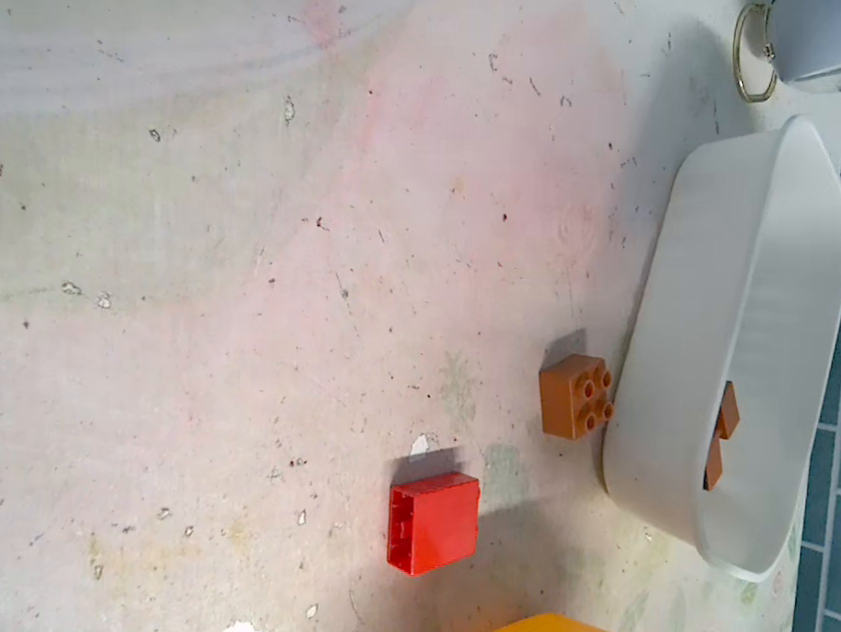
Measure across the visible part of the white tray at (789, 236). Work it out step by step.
Actual size ≈ 21.1 cm
Opposite edges: (687, 541), (776, 130)
Size in pixels = sqrt((776 - 687)^2 + (541 - 130)^2) = 421 px
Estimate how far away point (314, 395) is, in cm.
24.8
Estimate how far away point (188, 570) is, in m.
0.22
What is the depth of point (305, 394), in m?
0.25
